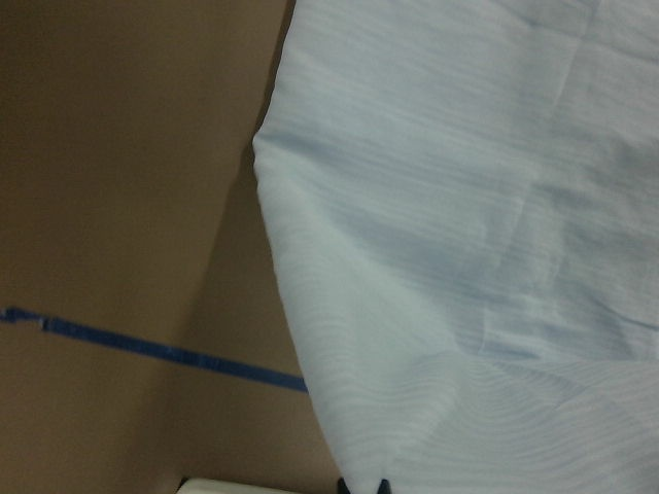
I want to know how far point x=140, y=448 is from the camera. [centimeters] Maybe 31 cm.
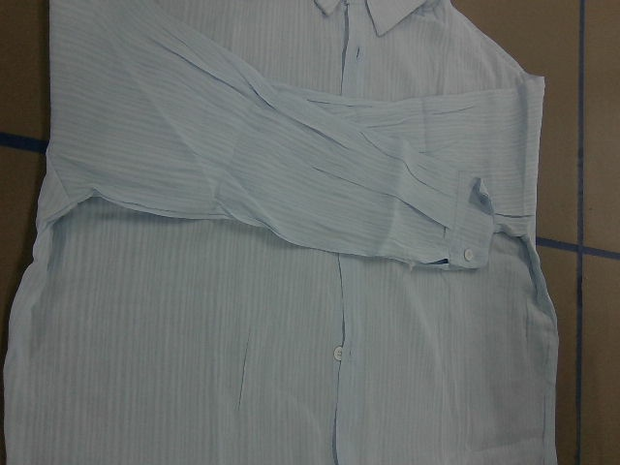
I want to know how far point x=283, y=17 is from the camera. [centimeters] Maybe 43 cm.
